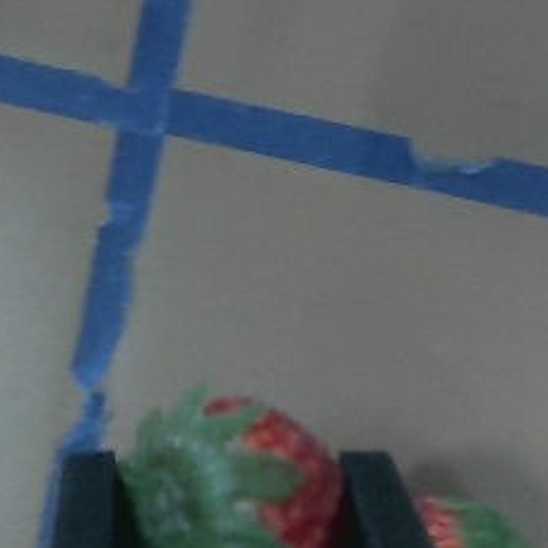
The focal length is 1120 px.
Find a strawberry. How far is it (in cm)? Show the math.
Pixel: (231, 489)
Endpoints: (138, 523), (337, 523)
Apparent size = 337 - 138 = 199 px
True size ≈ 2.4 cm
Depth = focal length * true size / apparent size = 1120 * 2.4 / 199 = 13.5 cm
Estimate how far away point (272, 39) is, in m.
0.224
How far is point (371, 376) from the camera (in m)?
0.233
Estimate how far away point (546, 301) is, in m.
0.227
